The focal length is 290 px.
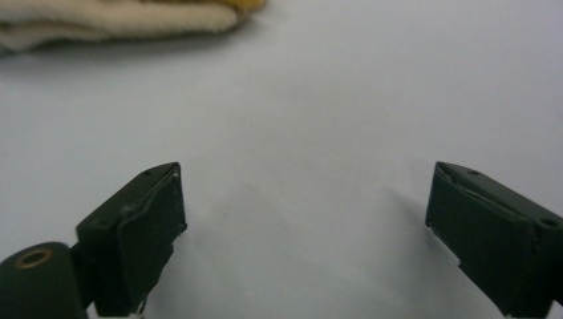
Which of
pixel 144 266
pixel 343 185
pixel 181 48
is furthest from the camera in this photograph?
pixel 181 48

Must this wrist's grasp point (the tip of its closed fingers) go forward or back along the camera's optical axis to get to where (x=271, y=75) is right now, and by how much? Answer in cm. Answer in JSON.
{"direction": "forward", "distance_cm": 3.4}

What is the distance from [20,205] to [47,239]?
0.022 metres

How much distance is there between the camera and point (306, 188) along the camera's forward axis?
0.377 feet

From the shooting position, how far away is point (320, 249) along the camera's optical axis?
10.3 centimetres

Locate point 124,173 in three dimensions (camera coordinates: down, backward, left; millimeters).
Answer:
(6, -121, 66)

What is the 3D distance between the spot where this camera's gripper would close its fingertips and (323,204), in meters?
0.013

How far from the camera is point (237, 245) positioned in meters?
0.104

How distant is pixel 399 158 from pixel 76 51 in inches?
7.09

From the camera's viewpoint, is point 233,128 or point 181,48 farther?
point 181,48

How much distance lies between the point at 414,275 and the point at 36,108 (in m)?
0.184

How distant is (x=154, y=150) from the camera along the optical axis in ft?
0.413

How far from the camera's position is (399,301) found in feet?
0.309

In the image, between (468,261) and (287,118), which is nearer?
(468,261)

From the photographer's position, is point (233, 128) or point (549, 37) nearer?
point (233, 128)

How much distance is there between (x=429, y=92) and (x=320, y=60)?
0.056 meters

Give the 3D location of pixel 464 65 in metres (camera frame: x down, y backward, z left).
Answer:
(-0.048, -0.146, -0.093)

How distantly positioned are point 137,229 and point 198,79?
10.1 centimetres

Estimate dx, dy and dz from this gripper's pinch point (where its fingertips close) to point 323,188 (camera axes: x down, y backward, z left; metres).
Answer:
(0.005, -0.002, -0.008)

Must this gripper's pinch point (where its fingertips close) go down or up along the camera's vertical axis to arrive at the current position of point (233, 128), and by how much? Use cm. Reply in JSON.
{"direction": "up", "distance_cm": 2.0}

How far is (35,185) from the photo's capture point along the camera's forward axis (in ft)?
0.394

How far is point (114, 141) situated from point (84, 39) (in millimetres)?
82

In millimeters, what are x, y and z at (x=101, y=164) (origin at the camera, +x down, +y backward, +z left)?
(2, -124, 77)

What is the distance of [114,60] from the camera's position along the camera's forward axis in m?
0.156

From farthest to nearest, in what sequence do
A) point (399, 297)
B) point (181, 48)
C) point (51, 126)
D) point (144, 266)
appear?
point (181, 48), point (51, 126), point (399, 297), point (144, 266)

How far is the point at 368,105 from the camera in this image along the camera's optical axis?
134 mm

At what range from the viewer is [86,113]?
13.8cm
